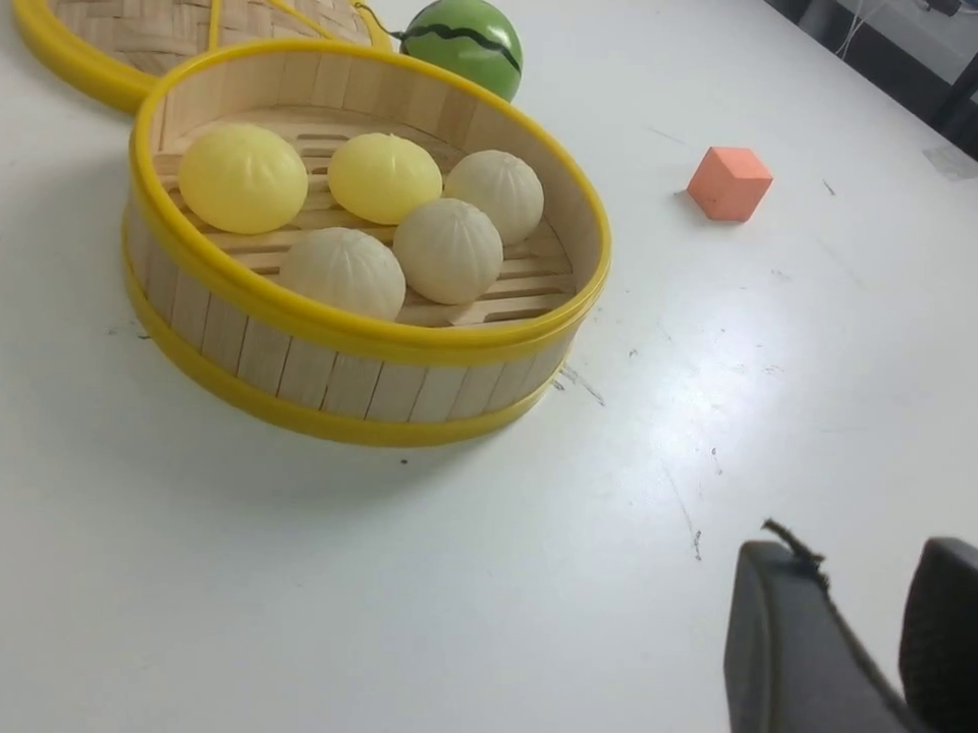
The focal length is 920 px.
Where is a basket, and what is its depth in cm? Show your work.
Pixel: (424, 380)
Edges: (131, 193), (595, 300)
Apparent size = √((595 − 131)² + (300 − 193)²) = 476 px
True size ≈ 19.6 cm
Depth = focal length × true size ÷ apparent size = 920 × 19.6 ÷ 476 = 37.9 cm
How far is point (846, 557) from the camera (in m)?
0.44
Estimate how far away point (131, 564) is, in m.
0.32
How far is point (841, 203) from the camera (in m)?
0.71
